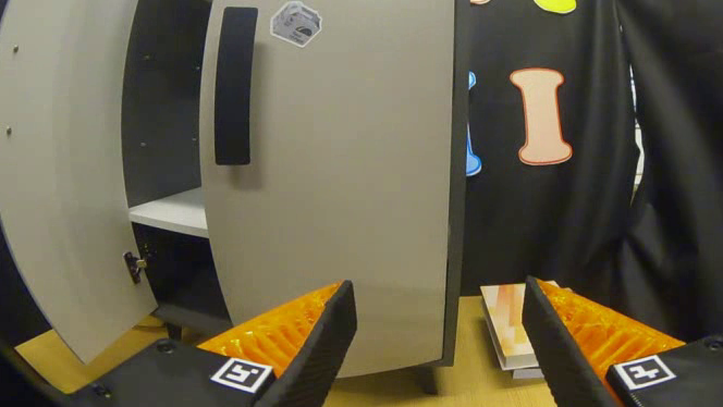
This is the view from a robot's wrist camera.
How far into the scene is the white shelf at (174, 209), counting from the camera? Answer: Estimated at 21.3 inches.
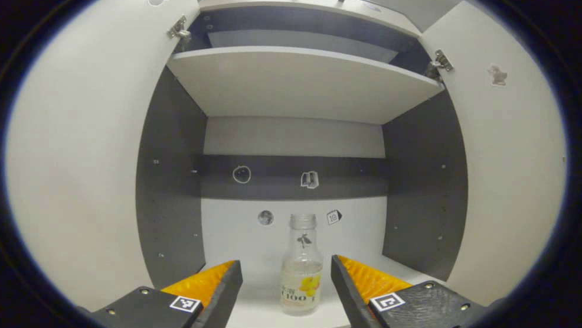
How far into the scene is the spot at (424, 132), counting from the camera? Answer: Estimated at 13.8 inches.
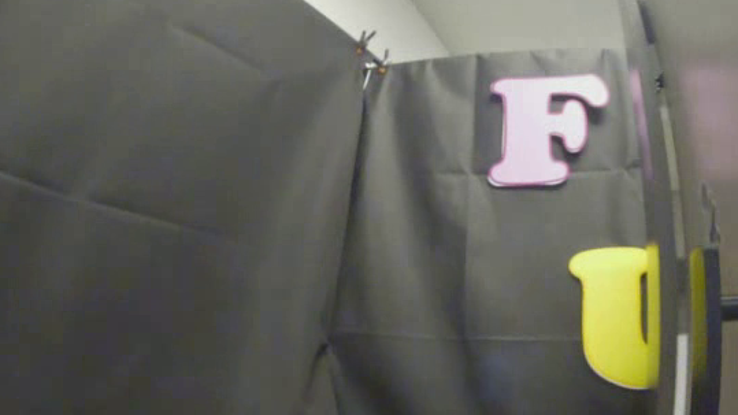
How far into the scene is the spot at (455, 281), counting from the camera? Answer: Estimated at 35.2 inches.
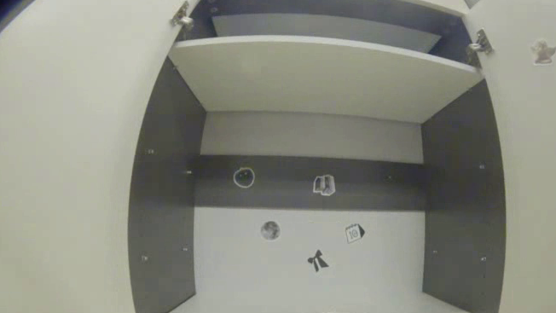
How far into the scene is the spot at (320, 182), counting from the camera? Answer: Estimated at 22.5 inches.
